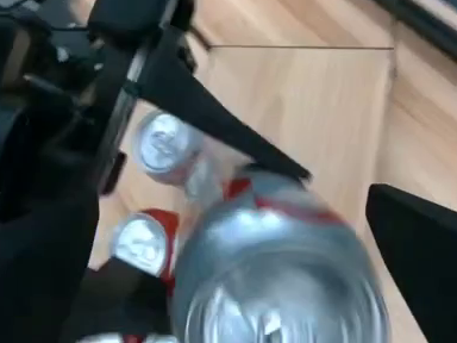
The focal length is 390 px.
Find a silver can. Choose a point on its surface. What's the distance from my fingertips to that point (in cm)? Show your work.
Where the fingertips would meet: pixel (238, 197), depth ≈ 10.9 cm
Silver can: pixel (276, 284), depth ≈ 10.6 cm
Forward = object depth - fingertip depth = 10.6 - 10.9 = -0.3 cm
Right of the fingertips ≈ 1.1 cm
Down from the fingertips ≈ 2.4 cm
Distance = sqrt(forward^2 + right^2 + down^2) = sqrt((-0.3)^2 + 1.1^2 + 2.4^2) = 2.7 cm
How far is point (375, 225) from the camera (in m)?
0.10
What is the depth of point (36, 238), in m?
0.07
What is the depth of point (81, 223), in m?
0.09
